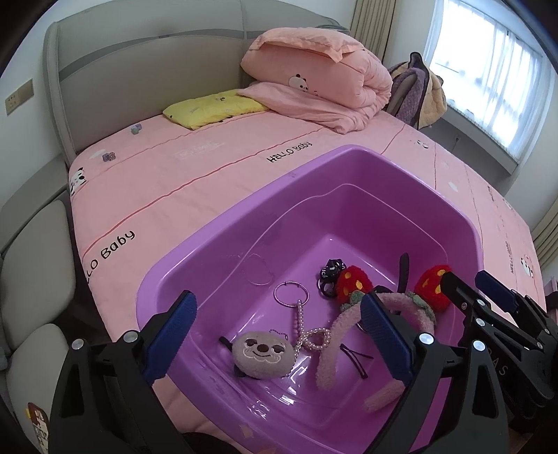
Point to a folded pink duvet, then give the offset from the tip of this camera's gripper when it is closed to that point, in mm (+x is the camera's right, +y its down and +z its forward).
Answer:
(314, 77), offset (140, -666, 557)

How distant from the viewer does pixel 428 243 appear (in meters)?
0.293

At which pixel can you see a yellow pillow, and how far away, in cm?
(213, 108), 70.6 cm

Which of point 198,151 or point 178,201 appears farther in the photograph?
point 198,151

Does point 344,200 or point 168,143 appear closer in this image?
point 344,200

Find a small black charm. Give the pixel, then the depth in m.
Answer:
(330, 271), 0.334 m

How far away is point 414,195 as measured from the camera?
28.0 centimetres

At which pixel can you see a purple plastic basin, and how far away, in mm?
(223, 224), 158 mm

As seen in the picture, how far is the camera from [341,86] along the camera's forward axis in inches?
26.29

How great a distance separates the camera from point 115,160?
0.486 metres

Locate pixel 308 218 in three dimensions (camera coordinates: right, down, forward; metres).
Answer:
(0.041, -0.022, 0.297)

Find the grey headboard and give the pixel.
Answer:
(140, 70)

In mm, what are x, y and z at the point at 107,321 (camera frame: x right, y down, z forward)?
(-277, 140, 239)

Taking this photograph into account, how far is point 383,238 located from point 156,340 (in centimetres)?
37.0

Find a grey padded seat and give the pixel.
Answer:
(31, 279)

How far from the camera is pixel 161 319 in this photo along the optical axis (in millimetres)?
77

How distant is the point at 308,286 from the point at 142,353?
30.1cm

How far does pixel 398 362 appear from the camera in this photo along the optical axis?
63mm

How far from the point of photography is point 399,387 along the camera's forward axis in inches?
5.99

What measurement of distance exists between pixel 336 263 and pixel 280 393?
0.218 metres

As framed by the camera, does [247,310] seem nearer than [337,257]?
Yes

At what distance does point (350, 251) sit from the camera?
401mm

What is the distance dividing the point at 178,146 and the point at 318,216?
1.638 feet
